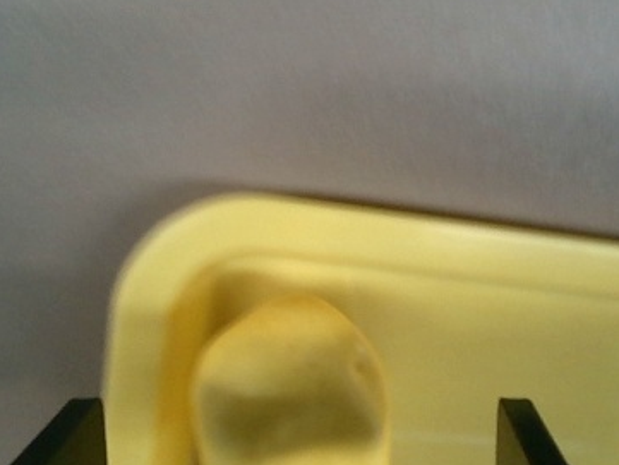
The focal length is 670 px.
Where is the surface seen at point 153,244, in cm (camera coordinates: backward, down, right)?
(-18.5, 0.3, -4.3)

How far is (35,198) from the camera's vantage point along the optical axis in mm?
201

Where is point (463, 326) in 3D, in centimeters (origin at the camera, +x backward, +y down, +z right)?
(-20.9, 2.9, 4.9)

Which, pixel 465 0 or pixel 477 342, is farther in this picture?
pixel 477 342

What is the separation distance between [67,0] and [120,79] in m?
0.026

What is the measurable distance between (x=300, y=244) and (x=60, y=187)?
74 mm

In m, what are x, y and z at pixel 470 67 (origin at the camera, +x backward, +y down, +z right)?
(-0.192, -0.049, 0.048)

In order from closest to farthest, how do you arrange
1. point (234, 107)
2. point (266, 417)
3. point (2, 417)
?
1. point (266, 417)
2. point (234, 107)
3. point (2, 417)

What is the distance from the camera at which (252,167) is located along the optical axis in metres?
0.199

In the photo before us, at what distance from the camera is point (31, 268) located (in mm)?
207

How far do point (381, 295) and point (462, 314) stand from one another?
2.7 cm

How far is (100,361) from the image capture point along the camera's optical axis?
0.708 ft

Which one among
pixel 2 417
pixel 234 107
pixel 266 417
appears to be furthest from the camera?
pixel 2 417

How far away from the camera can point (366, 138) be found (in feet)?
0.646

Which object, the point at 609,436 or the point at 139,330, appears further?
the point at 609,436

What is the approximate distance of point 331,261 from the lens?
0.197 metres

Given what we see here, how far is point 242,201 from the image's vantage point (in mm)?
181

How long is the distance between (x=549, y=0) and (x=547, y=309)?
0.311 ft

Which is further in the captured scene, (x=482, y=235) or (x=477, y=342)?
(x=477, y=342)

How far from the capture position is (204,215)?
0.183 m

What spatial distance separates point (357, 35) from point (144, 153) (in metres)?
0.071

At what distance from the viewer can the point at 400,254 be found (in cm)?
19.1

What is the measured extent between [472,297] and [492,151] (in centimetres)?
4.6
